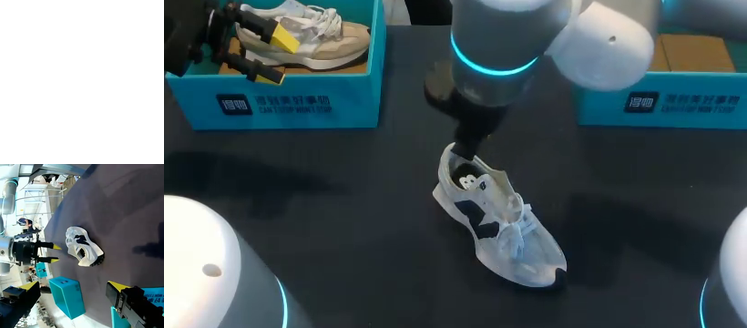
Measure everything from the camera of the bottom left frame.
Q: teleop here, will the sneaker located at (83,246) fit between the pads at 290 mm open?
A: yes
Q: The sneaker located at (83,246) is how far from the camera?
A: It's about 429 mm away.
